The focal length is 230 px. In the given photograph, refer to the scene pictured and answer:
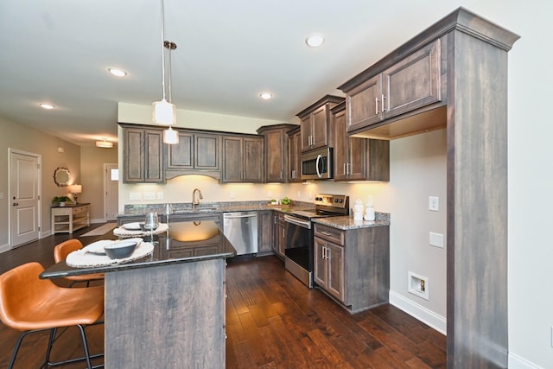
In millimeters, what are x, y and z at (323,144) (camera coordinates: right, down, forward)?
(639, -539, 3078)

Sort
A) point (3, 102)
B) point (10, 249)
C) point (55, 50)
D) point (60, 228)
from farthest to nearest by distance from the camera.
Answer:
point (60, 228) → point (10, 249) → point (3, 102) → point (55, 50)

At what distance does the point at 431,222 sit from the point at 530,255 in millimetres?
707

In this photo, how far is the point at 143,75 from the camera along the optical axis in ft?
9.16

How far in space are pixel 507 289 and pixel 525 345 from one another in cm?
35

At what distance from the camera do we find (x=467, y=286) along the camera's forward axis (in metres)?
1.38

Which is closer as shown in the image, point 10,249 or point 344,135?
point 344,135

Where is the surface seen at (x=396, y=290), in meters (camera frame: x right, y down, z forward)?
(1.33, 1.18, 2.53)

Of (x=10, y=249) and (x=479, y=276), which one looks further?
(x=10, y=249)

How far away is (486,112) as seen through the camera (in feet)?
4.80

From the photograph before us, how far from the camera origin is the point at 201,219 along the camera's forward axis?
3.73 metres

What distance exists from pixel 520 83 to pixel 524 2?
544mm

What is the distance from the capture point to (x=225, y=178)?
4.18m

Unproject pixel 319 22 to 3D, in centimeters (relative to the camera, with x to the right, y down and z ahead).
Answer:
(35, -134, 187)

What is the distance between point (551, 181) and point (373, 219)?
4.77 ft

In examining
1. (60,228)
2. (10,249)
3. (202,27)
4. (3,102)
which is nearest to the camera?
(202,27)

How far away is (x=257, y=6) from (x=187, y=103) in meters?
2.43

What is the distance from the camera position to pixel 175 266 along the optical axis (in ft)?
4.53

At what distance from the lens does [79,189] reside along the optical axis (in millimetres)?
7375

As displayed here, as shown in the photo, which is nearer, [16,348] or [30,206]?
[16,348]

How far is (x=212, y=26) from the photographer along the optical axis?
75.6 inches

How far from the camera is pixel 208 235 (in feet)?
6.14

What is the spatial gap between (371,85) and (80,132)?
7.10m
